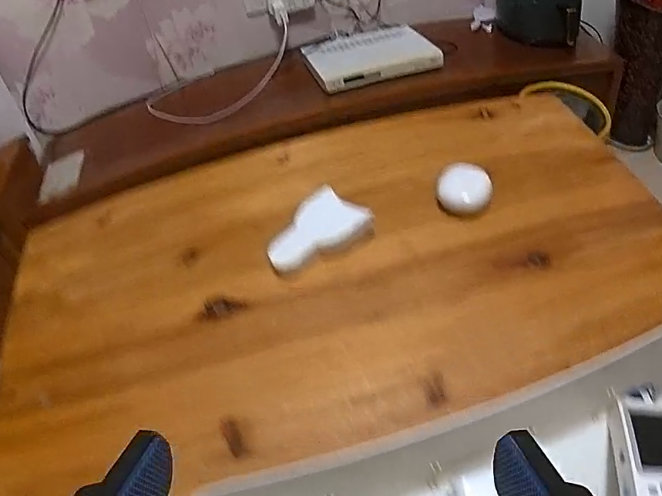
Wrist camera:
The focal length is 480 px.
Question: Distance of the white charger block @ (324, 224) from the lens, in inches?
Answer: 14.6 inches

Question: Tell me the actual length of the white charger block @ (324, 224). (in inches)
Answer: 3.2 inches

